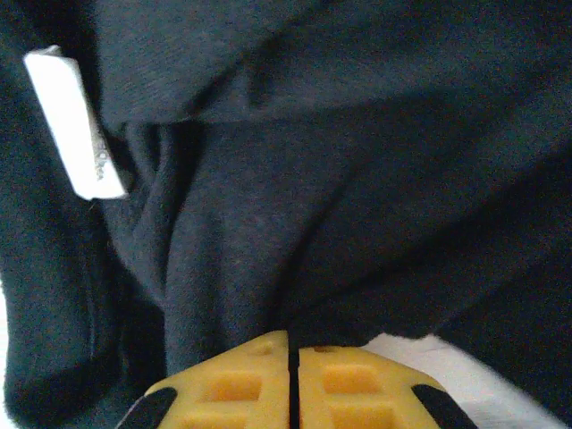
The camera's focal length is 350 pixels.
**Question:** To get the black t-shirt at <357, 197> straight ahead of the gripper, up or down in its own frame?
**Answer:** up

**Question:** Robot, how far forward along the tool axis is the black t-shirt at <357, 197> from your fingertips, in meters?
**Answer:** ~0.011 meters

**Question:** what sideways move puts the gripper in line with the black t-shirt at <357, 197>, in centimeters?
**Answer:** right by 1.6 centimeters

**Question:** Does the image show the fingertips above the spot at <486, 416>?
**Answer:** yes

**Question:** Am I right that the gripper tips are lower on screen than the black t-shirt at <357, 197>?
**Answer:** yes

